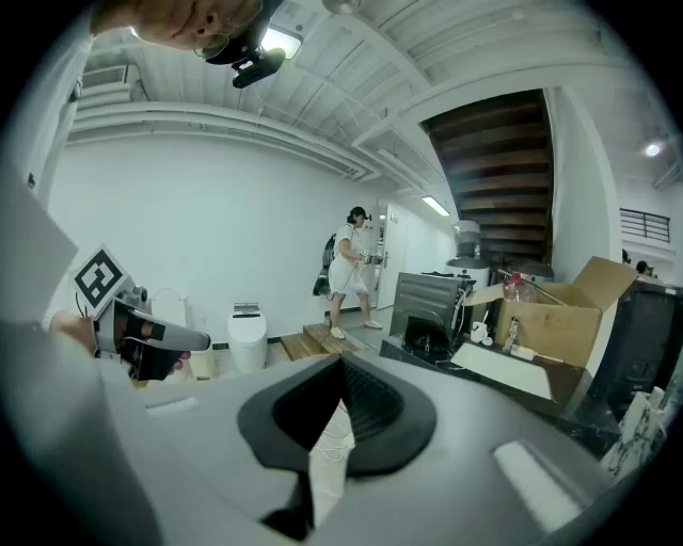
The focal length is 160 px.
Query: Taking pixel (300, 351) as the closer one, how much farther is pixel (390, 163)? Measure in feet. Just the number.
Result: 0.9
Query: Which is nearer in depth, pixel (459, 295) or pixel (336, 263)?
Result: pixel (459, 295)
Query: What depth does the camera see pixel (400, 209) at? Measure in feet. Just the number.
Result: 10.5
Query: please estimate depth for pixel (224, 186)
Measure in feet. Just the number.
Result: 4.8
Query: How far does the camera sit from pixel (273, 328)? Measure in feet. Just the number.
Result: 6.4
